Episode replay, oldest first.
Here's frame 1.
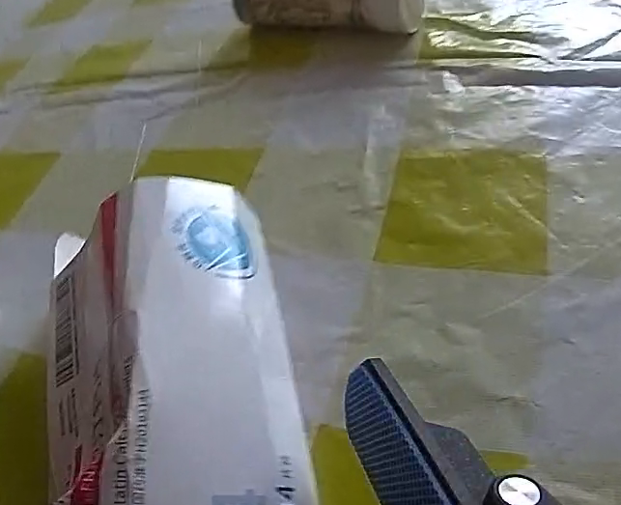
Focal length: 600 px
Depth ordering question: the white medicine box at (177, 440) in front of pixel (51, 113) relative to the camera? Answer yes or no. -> Yes.
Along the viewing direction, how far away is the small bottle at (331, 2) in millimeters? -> 272 millimetres.
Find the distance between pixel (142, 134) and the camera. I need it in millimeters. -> 266 millimetres.
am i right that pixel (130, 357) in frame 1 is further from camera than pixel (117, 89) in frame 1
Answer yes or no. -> No.
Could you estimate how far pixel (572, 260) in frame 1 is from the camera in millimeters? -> 168 millimetres.
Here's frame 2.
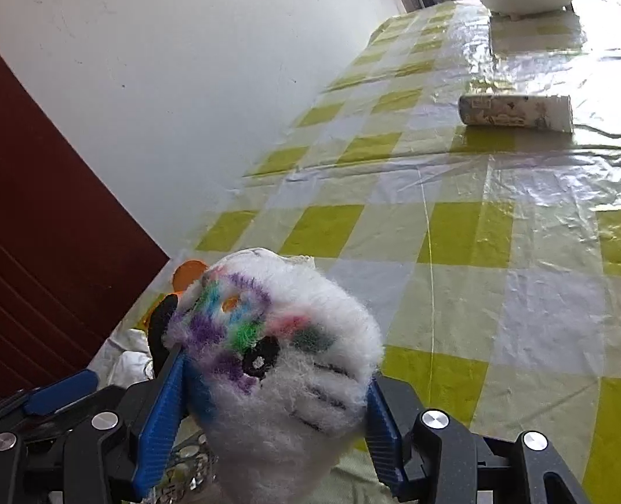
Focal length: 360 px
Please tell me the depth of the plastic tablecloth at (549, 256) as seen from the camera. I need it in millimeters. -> 160 millimetres.
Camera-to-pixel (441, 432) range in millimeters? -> 70 millimetres.
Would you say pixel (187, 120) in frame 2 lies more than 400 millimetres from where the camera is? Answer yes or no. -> Yes.
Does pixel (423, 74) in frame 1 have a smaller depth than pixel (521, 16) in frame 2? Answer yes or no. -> Yes.
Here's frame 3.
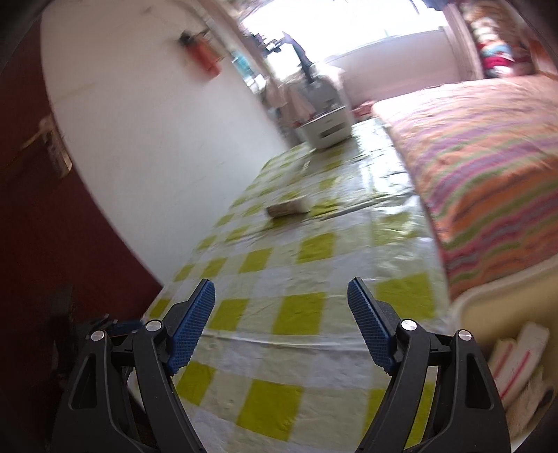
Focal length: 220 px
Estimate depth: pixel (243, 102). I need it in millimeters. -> 1314 millimetres.
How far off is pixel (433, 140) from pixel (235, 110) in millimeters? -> 1209 millimetres.
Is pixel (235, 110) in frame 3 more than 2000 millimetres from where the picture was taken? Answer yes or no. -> No.
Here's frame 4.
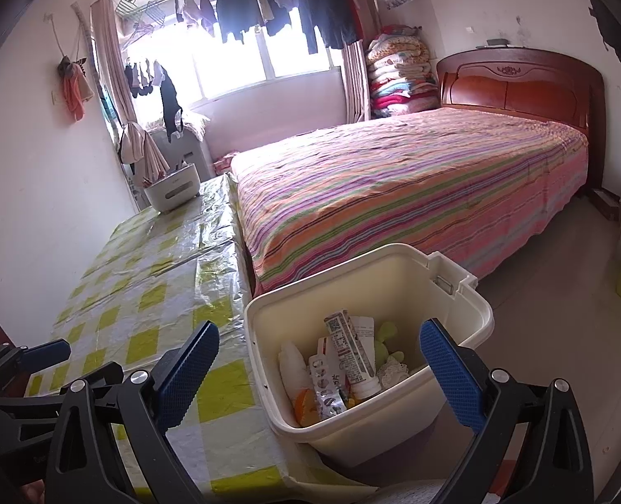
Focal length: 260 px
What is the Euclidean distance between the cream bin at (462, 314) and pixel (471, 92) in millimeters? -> 2297 millimetres.
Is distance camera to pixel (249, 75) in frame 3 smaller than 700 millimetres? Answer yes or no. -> No.
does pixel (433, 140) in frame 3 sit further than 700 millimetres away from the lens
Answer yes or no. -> No.
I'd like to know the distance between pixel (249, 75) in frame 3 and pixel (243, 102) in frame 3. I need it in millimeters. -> 388 millimetres.
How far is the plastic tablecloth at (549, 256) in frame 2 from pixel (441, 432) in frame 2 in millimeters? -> 139 millimetres.
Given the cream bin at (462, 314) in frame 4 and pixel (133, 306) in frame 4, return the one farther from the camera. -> Pixel (133, 306) in frame 4.
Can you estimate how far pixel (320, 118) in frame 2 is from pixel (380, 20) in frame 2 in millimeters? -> 977 millimetres.
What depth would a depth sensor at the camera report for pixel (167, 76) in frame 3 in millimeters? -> 772 millimetres.
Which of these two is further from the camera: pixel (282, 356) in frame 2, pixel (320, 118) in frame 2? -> Pixel (320, 118) in frame 2.
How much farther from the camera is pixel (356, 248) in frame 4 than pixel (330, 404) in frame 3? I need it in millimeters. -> 332 millimetres.
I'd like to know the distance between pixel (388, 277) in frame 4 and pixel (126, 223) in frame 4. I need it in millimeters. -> 1087 millimetres.
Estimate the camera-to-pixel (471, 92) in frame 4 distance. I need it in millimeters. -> 1530 millimetres.
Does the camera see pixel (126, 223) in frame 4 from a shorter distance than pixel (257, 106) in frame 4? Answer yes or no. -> Yes.
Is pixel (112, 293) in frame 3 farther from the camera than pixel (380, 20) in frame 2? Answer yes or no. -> No.
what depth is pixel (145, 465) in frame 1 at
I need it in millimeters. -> 106 millimetres.
